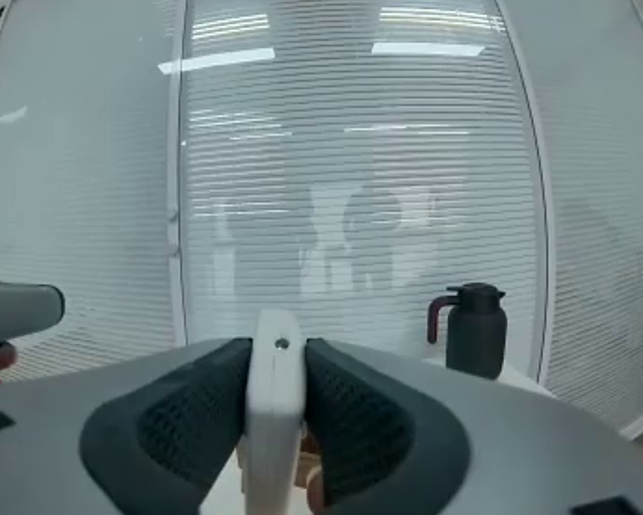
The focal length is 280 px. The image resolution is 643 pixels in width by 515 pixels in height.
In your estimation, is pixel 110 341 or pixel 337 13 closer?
pixel 337 13

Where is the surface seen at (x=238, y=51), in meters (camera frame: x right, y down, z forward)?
(-0.236, -0.609, 0.666)

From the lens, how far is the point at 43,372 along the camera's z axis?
75.0cm

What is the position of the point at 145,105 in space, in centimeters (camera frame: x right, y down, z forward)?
(-53.2, -45.1, 66.6)

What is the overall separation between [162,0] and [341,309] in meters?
1.181

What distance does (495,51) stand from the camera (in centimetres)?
67.4

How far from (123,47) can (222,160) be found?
586 mm

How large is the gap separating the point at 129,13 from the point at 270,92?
667 mm

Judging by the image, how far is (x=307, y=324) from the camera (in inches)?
30.31

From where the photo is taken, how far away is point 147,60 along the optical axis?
2.121ft

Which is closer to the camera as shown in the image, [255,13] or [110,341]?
[255,13]

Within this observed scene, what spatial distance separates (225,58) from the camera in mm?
667

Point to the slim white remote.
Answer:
(270,475)

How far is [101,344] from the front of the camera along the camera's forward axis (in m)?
0.744

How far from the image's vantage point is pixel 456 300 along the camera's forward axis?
2.083ft

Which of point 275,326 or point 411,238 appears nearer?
point 275,326

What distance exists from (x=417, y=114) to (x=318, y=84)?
289mm

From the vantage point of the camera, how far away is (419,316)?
77.1cm
